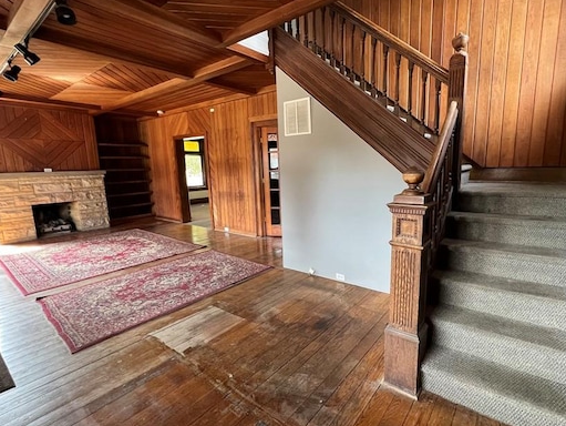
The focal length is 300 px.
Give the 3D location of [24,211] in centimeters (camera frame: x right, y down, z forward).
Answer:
(-520, -3, 671)

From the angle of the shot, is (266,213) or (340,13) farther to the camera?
(266,213)

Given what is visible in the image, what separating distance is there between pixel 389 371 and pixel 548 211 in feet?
5.66

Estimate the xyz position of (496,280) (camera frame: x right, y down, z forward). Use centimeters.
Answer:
(145, 46, 193)

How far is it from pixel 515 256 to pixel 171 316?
2.90 meters

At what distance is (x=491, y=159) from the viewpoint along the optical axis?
3.30 meters

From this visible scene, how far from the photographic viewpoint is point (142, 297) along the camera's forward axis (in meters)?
3.43

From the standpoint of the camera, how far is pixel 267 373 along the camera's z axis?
207cm

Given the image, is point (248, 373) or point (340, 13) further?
point (340, 13)

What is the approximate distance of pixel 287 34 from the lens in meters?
3.43

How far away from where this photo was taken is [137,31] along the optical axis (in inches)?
129

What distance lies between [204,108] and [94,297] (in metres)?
4.58

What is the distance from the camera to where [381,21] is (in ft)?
12.6

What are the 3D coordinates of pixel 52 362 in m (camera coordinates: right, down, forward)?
(-1.69, 1.10, 2.41)

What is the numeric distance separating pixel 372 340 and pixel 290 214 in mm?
1973

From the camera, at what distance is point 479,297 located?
188 cm

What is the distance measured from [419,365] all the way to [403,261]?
25.6 inches

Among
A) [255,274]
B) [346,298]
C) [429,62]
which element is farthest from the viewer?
[255,274]

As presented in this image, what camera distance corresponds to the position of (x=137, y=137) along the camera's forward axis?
29.1 ft

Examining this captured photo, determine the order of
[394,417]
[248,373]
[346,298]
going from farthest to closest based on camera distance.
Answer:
[346,298]
[248,373]
[394,417]

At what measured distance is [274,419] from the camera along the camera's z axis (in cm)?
169

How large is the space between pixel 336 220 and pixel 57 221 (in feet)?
23.1
